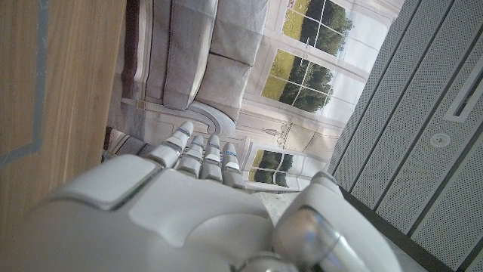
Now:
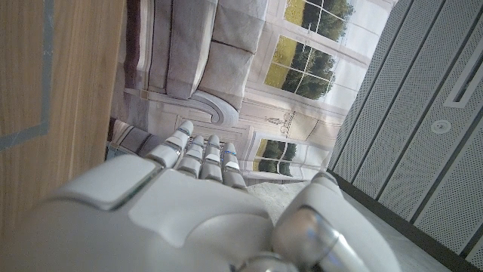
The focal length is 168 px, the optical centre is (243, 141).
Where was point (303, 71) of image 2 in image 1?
[301, 84]
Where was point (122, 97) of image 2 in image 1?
[119, 107]
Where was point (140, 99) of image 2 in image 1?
[137, 109]
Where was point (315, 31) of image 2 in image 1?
[314, 45]
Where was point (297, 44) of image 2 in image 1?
[295, 58]
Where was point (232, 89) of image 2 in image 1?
[229, 100]
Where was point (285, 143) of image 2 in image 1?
[282, 154]
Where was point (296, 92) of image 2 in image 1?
[293, 104]
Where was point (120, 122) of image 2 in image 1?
[116, 131]
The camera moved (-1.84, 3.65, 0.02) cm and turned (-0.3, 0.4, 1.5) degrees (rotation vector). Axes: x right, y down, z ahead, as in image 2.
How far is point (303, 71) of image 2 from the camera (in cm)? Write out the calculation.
In image 1: (301, 84)
Lens distortion: small, but non-square pixels can throw off triangulation
Depth ≈ 62.1 cm
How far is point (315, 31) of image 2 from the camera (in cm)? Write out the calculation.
In image 1: (314, 45)
Lens distortion: small, but non-square pixels can throw off triangulation
Depth ≈ 58.8 cm
